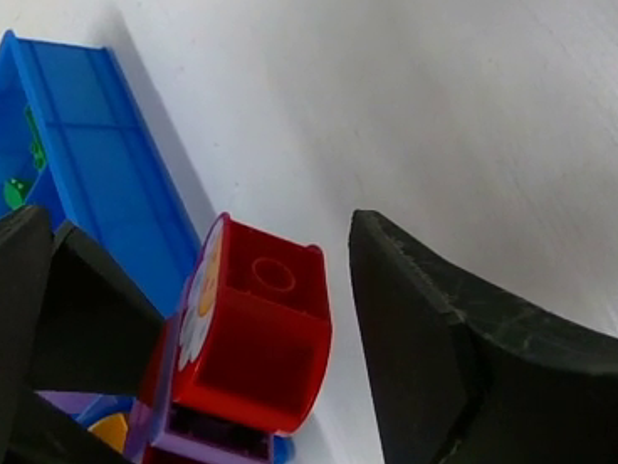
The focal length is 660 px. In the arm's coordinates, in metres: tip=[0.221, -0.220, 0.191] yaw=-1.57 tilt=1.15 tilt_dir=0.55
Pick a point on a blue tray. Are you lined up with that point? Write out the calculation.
Blue tray: at (104, 179)
Spot straight below the gripper: (553, 194)
Gap right in the image ≈ -0.265 m
Gap up in the image ≈ -0.001 m
Image right, in the arm's axes = (cos(yaw), sin(yaw)) = (cos(-1.57), sin(-1.57)) = (0.001, -1.000)
Image up, in the arm's axes = (-sin(yaw), cos(yaw)) = (1.000, 0.001)
Move = gap right × image right + gap up × image up = -0.265 × (0.001, -1.000) + (-0.001) × (1.000, 0.001) = (-0.001, 0.265) m
New position = tip + move = (0.221, -0.220) + (-0.001, 0.265) = (0.220, 0.045) m
Distance to move = √((-0.001)² + 0.265²) = 0.265 m
Lined up (within 0.02 m)? 0.265 ≥ 0.02, so no
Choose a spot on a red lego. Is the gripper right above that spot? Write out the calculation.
Red lego: at (254, 337)
Spot straight below the gripper: (553, 194)
Gap right in the image ≈ -0.001 m
Gap up in the image ≈ -0.029 m
Image right, in the arm's axes = (cos(yaw), sin(yaw)) = (cos(-1.57), sin(-1.57)) = (0.001, -1.000)
Image up, in the arm's axes = (-sin(yaw), cos(yaw)) = (1.000, 0.001)
Move = gap right × image right + gap up × image up = -0.001 × (0.001, -1.000) + (-0.029) × (1.000, 0.001) = (-0.029, 0.001) m
New position = tip + move = (0.221, -0.220) + (-0.029, 0.001) = (0.192, -0.219) m
Distance to move = √((-0.029)² + 0.001²) = 0.029 m
Lined up (within 0.02 m)? 0.029 ≥ 0.02, so no
